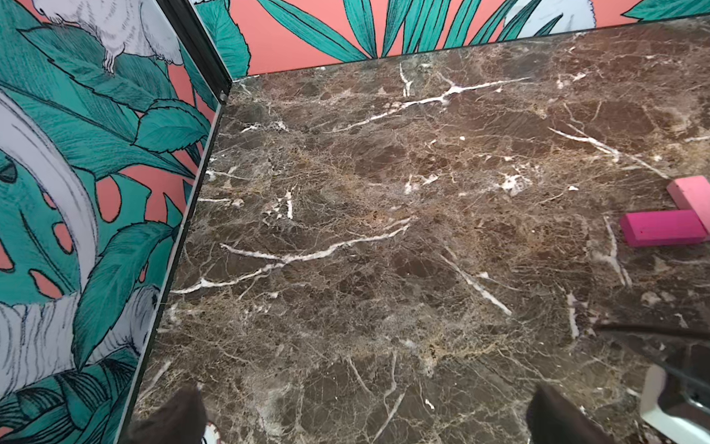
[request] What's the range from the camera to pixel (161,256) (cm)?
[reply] 45.3 cm
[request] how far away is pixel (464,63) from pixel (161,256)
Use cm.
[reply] 49.5 cm
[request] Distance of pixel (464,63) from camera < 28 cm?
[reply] No
